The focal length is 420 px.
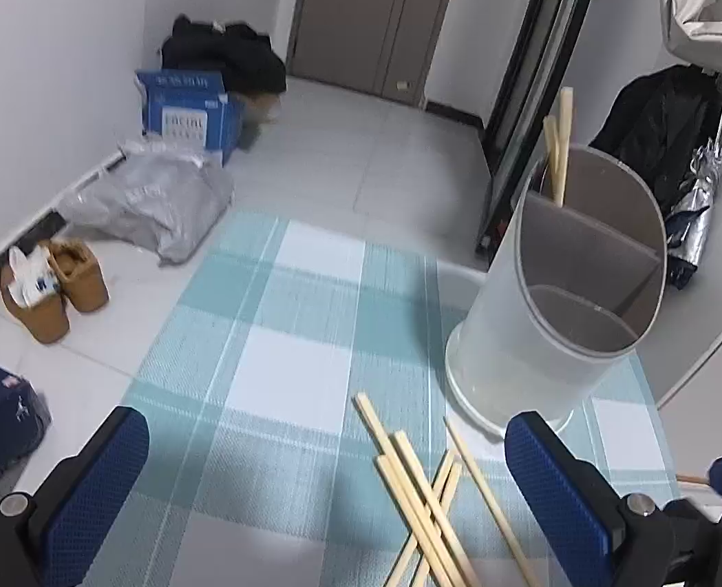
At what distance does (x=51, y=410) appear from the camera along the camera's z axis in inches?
22.49

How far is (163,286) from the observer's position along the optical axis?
2.809 ft

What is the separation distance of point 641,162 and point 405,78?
2122 millimetres

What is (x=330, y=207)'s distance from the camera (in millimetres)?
1260

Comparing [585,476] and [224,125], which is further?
[224,125]

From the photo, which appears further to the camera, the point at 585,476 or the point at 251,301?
the point at 251,301

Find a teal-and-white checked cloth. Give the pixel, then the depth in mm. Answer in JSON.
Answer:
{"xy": [268, 349], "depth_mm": 285}

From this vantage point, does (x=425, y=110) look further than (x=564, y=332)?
Yes

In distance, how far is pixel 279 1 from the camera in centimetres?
199.4

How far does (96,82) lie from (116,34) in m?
0.151

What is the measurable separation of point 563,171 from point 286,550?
0.879ft

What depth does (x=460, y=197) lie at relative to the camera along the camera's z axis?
1.558 meters

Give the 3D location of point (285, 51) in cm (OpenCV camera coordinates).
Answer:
(-42.7, -146.0, 223.4)

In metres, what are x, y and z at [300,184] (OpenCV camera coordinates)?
(-0.191, -0.349, 1.329)

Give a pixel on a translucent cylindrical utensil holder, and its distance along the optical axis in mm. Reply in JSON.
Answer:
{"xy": [550, 309], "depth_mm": 224}

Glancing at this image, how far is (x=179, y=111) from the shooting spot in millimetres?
1140

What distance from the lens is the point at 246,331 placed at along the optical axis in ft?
0.959

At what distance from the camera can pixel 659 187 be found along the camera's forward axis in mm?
488

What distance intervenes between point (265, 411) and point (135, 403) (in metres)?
0.082
